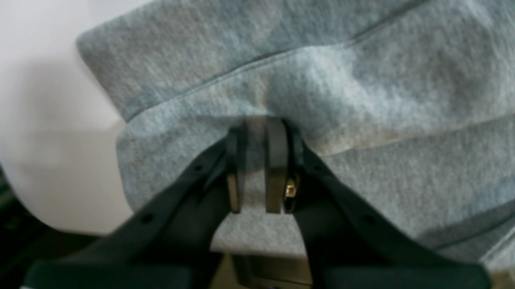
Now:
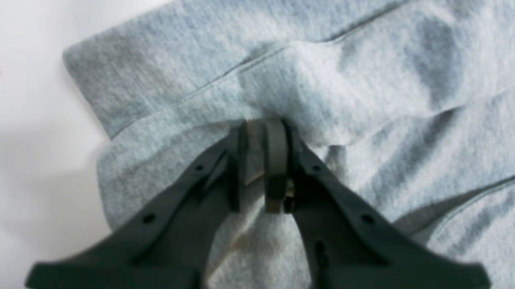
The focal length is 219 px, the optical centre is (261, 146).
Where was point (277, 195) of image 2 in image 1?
on the gripper
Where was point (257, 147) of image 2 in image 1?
moved
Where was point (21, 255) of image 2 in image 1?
out of view
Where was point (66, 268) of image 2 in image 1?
on the gripper
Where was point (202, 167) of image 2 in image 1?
on the gripper
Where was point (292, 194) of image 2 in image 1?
on the gripper
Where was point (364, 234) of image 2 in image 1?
on the gripper
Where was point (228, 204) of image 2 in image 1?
on the gripper
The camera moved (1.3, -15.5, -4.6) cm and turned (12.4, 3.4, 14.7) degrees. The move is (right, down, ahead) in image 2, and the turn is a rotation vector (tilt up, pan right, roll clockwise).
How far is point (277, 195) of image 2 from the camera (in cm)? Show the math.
Same point in image 1: it moves with the camera, so can't triangulate
Depth ≈ 9.2 cm
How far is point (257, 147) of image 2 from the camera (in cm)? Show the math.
Same point in image 1: it moved, so can't triangulate
Depth ≈ 10.9 cm
